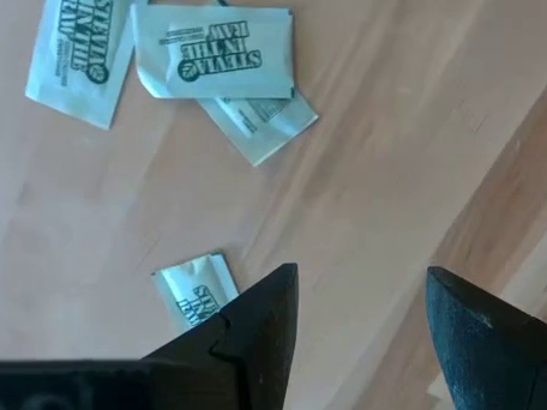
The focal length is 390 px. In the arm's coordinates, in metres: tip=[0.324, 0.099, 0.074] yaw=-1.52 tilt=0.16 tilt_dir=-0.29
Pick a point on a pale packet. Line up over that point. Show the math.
Pale packet: at (194, 283)
Going straight down, the gripper lands at: (345, 227)
Offset right in the image ≈ -0.073 m
Offset up in the image ≈ -0.027 m
Image right, in the arm's axes = (cos(yaw), sin(yaw)) = (cos(-1.52), sin(-1.52)) = (0.051, -0.999)
Image up, in the arm's axes = (-sin(yaw), cos(yaw)) = (0.999, 0.051)
Move = offset right × image right + offset up × image up = -0.073 × (0.051, -0.999) + (-0.027) × (0.999, 0.051) = (-0.031, 0.072) m
New position = tip + move = (0.324, 0.099) + (-0.031, 0.072) = (0.293, 0.171) m
Length of the move = √((-0.031)² + 0.072²) = 0.078 m
Lined up before the move (within 0.02 m)? 0.078 ≥ 0.02, so no
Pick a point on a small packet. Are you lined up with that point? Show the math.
Small packet: at (83, 47)
Going straight down, the gripper lands at: (345, 227)
Offset right in the image ≈ -0.108 m
Offset up in the image ≈ 0.078 m
Image right, in the arm's axes = (cos(yaw), sin(yaw)) = (cos(-1.52), sin(-1.52)) = (0.051, -0.999)
Image up, in the arm's axes = (-sin(yaw), cos(yaw)) = (0.999, 0.051)
Move = offset right × image right + offset up × image up = -0.108 × (0.051, -0.999) + 0.078 × (0.999, 0.051) = (0.072, 0.112) m
New position = tip + move = (0.324, 0.099) + (0.072, 0.112) = (0.396, 0.211) m
Length of the move = √(0.072² + 0.112²) = 0.133 m
Lined up (within 0.02 m)? 0.133 ≥ 0.02, so no
